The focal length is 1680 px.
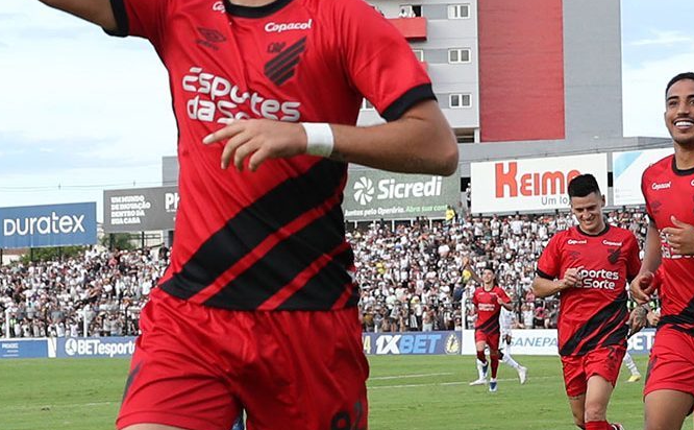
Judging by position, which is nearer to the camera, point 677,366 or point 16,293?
point 677,366

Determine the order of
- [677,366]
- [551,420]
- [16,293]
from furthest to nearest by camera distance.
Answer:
[16,293]
[551,420]
[677,366]

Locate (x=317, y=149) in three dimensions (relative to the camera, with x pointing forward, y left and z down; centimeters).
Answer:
(484, 9, -19)

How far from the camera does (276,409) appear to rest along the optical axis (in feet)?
17.7

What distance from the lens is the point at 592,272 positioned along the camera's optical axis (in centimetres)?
1447

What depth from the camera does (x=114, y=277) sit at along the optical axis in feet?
245

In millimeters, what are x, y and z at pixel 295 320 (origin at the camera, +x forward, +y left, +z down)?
(5357, 165, 337)

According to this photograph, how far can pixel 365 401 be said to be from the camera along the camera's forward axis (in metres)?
5.65

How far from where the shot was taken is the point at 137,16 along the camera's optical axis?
5551 mm

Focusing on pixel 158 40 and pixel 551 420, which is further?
pixel 551 420

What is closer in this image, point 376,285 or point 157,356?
point 157,356

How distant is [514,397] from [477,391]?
1.99m

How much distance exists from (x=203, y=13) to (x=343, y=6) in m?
0.47

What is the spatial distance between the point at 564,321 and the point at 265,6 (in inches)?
375

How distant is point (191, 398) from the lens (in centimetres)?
529

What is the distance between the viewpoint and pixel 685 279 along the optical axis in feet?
32.6

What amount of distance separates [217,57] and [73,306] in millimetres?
69626

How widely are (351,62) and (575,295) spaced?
958 centimetres

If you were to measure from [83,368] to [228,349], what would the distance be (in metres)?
43.7

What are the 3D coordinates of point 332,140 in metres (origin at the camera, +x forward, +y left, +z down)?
(4.88, 0.04, -0.22)

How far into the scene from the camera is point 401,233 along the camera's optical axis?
73.0 metres

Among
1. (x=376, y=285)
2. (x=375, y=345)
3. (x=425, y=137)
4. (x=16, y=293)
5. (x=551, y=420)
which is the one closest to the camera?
(x=425, y=137)

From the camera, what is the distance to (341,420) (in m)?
5.42
